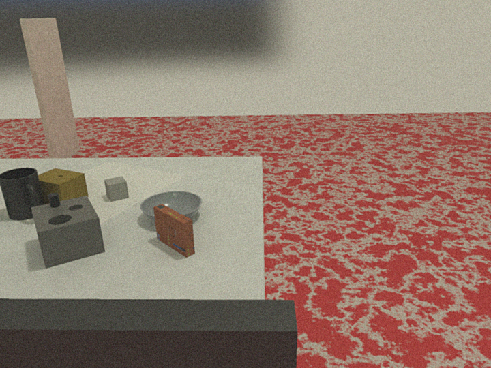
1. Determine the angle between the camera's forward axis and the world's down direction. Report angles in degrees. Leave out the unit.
67
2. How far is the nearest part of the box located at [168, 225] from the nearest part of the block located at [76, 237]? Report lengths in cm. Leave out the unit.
9.1
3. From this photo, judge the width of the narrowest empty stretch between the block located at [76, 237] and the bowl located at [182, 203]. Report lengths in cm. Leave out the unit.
8.6
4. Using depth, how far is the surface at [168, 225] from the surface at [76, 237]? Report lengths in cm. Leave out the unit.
14.9
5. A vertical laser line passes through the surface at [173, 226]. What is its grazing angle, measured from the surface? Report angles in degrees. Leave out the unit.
0
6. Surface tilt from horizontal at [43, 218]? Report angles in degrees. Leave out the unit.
0
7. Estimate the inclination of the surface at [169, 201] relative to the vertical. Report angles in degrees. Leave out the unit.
45
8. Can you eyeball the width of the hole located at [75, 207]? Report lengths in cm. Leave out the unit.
2.4
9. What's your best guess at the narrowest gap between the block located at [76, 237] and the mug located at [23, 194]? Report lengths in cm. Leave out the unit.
7.0
